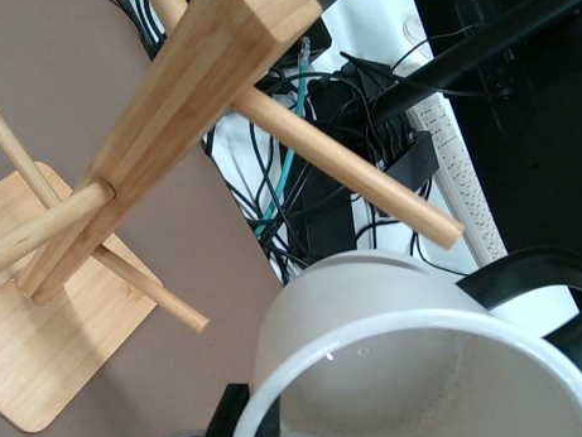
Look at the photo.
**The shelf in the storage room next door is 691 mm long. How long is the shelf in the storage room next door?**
The shelf in the storage room next door is 691 mm long.

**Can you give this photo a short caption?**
Mug tree and white mug near tangled cables

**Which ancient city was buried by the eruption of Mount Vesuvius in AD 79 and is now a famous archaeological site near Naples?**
Pompeii was buried by the eruption of Mount Vesuvius in AD 79.

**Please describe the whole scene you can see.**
A wooden stand with round pegs and a flat base stands on a brownish surface, seen from above. A white mug is close to the camera at the bottom, with dark gripper parts beside it. Behind them is a tangle of mostly black cables, with one teal cable among them.

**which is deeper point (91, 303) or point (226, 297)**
Point (226, 297).

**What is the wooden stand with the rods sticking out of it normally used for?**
Hanging mugs

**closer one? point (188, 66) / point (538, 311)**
Point (188, 66).

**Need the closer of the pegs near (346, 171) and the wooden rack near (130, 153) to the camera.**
The pegs.

